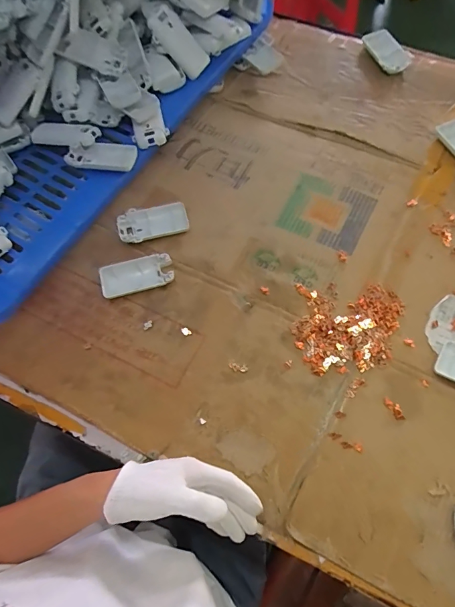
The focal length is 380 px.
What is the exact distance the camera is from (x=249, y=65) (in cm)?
67.1

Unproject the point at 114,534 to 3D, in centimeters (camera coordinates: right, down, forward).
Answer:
(-12.7, 26.4, 41.5)

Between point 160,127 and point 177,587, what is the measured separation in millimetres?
565

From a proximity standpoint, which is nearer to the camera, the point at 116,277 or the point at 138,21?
the point at 116,277

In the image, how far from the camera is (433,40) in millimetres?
1848

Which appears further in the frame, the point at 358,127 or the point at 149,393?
the point at 358,127

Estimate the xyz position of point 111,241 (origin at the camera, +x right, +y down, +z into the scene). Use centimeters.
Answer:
(-15.9, -8.2, 54.0)

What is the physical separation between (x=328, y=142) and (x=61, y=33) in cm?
38.8

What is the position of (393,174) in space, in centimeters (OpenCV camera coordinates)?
(24.1, -18.4, 55.8)

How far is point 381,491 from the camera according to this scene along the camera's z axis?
393mm

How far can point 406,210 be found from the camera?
1.738 ft

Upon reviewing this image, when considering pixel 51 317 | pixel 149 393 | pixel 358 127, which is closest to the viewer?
pixel 149 393

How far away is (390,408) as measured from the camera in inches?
16.73

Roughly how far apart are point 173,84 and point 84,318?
14.85 inches

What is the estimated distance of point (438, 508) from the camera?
15.02 inches

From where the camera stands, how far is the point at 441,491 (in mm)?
385

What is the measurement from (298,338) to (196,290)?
0.148 meters

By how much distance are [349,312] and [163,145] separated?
364 mm

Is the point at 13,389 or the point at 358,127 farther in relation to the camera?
the point at 358,127

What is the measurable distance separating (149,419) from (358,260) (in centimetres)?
33.6

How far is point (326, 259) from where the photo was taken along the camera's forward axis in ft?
1.666

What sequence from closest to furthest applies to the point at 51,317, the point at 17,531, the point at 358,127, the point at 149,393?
the point at 17,531, the point at 149,393, the point at 51,317, the point at 358,127

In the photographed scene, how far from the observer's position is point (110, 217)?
1.810 feet
